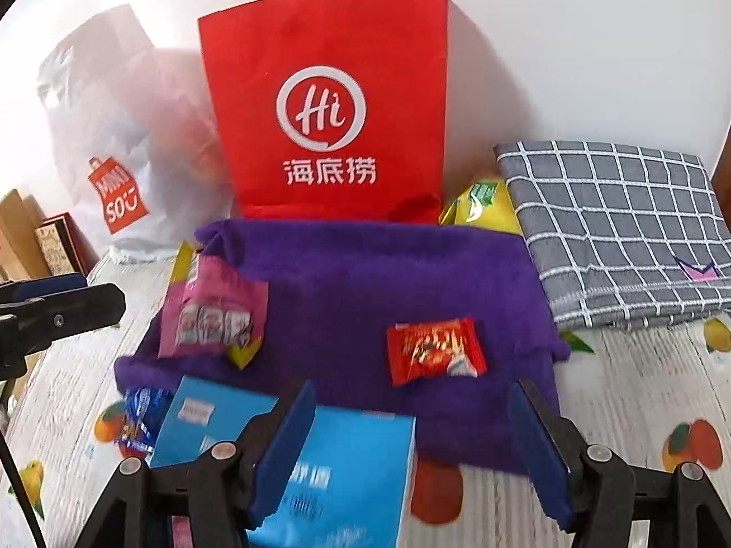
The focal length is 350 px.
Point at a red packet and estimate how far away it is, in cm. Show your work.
Pixel: (436, 351)
Edges: (387, 356), (480, 345)
Apparent size = √((480 − 387)² + (356 − 345)²) = 94 px
True size ≈ 7.0 cm
Depth = focal length × true size ÷ apparent size = 350 × 7.0 ÷ 94 = 26.1 cm
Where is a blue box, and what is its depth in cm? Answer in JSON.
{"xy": [343, 490], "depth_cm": 14.6}
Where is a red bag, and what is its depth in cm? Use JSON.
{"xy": [330, 110], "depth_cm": 27.0}
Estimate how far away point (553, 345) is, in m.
0.23
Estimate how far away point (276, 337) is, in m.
0.28
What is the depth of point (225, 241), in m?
0.34
